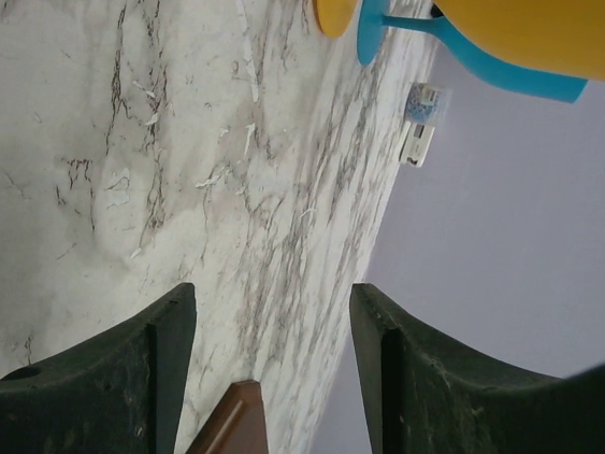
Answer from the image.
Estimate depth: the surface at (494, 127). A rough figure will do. 706 millimetres.
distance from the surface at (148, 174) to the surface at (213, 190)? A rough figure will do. 50 millimetres.
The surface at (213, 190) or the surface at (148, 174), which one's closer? The surface at (148, 174).
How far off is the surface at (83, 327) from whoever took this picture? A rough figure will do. 158 millimetres.
